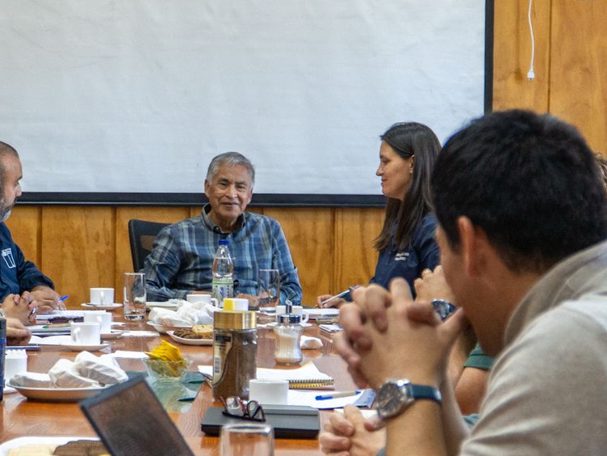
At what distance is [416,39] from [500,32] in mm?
416

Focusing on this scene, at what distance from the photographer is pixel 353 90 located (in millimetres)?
5969

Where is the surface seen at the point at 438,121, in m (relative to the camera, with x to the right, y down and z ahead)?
(0.64, -0.50, 6.01)

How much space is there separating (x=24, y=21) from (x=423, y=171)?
2205 mm

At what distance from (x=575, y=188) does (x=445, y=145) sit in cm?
16

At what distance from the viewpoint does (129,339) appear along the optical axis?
3.77m

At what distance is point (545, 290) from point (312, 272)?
466 centimetres

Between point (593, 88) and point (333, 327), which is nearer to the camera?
point (333, 327)

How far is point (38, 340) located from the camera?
12.0ft

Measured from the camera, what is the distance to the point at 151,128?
5.84 metres

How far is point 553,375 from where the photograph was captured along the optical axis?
120 cm

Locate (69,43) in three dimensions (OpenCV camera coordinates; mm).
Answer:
(-1086, -853, 5774)

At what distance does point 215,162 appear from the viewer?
557cm

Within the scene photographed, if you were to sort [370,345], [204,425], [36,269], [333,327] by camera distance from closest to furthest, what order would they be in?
[370,345] → [204,425] → [333,327] → [36,269]

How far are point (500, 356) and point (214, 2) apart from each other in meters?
4.73

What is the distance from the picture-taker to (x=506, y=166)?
1371mm

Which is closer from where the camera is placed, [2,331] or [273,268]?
[2,331]

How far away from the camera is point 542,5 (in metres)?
6.08

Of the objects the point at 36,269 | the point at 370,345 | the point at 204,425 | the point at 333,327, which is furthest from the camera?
the point at 36,269

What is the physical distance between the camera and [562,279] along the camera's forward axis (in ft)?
4.46

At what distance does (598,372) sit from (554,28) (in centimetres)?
508

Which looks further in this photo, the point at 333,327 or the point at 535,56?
the point at 535,56

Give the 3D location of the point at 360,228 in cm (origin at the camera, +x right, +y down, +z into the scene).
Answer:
(27, 0, 604)
